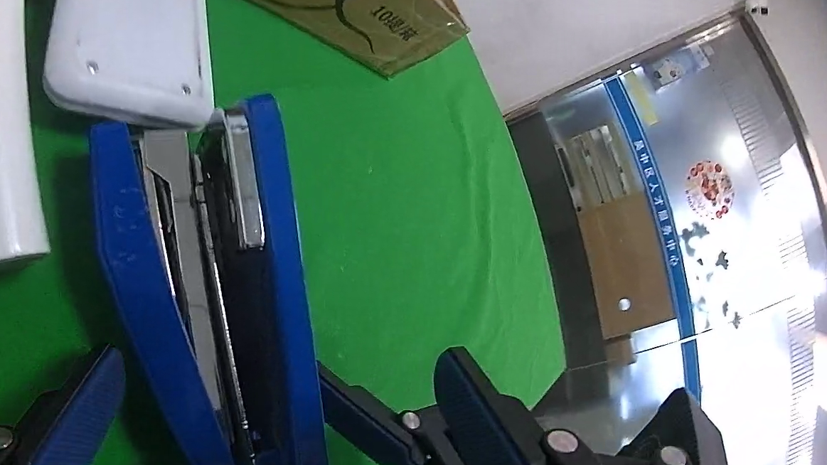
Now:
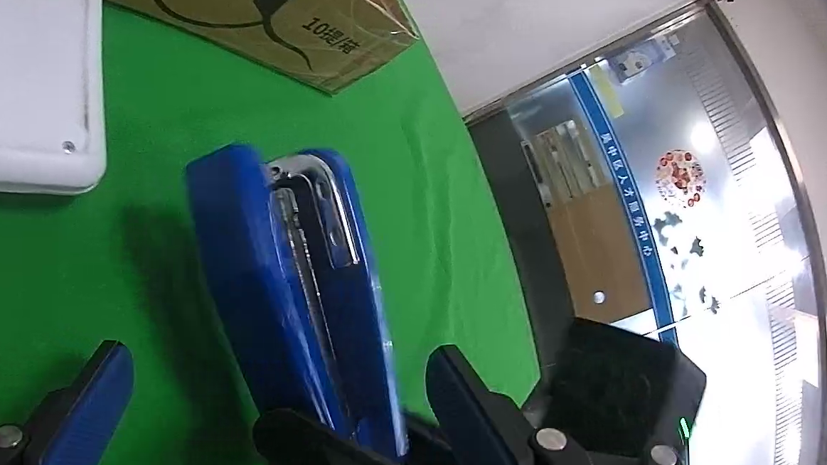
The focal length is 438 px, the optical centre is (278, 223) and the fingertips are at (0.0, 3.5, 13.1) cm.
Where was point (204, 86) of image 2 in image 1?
[284, 59]
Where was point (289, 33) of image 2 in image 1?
[357, 18]
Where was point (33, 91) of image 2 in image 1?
[154, 39]
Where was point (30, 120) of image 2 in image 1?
[152, 62]
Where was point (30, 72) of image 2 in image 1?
[152, 24]
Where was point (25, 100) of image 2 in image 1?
[148, 46]
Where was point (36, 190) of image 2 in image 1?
[156, 123]
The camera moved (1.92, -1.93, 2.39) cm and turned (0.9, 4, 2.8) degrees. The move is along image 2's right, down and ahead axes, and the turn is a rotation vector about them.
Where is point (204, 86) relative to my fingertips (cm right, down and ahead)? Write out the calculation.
Match in image 1: (284, 59)
Lens distortion: small
With the camera's turn undone = (284, 59) rotated by (-0.9, -4, -2.8) degrees = (246, 67)
Disparity in x = 246 - 204 = 42 px
Pixels from centre = 246 - 278 = -32 px
Depth = (focal length × move right - pixels from centre × move ahead) / disparity = (438 × 1.92 - (-32) × 2.39) / 42 = (840.96 - (-76.48)) / 42 = 917.44 / 42 = 21.8 cm
Right of the camera ≈ -3.9 cm
Down from the camera ≈ -7.2 cm
From the fingertips = (right, down, depth) - fingertips = (-3.9, -7.2, 21.8) - (0.0, 3.5, 13.1) = (-3.9, -10.7, 8.7) cm
Would closing now pinch that exact spot? no
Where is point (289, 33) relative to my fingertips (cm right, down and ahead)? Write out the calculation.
Match in image 1: (357, 18)
Lens distortion: too large to triangulate
Depth by eye ≈ 23.0 cm
Right of the camera ≈ 0.6 cm
Down from the camera ≈ -10.7 cm
From the fingertips = (right, down, depth) - fingertips = (0.6, -10.7, 23.0) - (0.0, 3.5, 13.1) = (0.6, -14.2, 9.9) cm
Would closing now pinch that exact spot? no
